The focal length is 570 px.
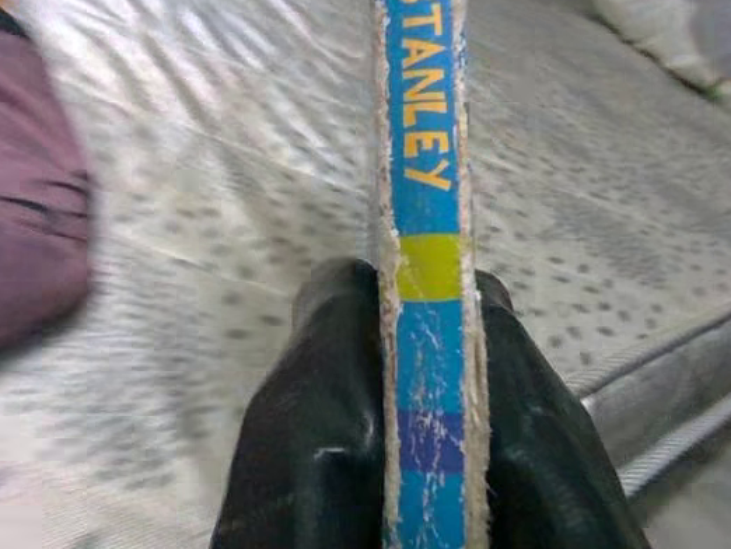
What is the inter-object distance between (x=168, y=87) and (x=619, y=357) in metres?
0.287

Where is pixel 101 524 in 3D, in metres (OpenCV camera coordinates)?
(-0.069, 0.065, 0.148)

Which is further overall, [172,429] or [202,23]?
[202,23]

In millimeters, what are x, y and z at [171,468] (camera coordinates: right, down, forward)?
(-56, 56, 165)

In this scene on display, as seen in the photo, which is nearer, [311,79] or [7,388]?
[7,388]

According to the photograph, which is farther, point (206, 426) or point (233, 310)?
point (233, 310)

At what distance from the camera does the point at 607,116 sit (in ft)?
1.946

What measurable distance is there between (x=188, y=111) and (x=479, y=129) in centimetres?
22.3

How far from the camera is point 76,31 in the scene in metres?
0.334

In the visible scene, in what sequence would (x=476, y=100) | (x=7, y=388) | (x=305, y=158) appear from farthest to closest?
(x=476, y=100)
(x=305, y=158)
(x=7, y=388)

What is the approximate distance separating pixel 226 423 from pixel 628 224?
33.0 cm

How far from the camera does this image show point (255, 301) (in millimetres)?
225

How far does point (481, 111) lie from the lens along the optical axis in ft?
1.522

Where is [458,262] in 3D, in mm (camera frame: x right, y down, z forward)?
(10, -1, 62)

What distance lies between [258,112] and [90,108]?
94 millimetres

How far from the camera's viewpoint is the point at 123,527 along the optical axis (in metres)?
0.149

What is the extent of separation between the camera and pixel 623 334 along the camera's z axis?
0.987 feet

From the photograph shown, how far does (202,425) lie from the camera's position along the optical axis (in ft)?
0.584

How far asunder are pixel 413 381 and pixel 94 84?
1.002 ft

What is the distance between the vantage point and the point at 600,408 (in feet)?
0.851

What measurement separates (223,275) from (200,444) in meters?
0.077

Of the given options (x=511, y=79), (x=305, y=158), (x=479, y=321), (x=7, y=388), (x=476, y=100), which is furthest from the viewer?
(x=511, y=79)

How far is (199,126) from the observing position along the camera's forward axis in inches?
11.99
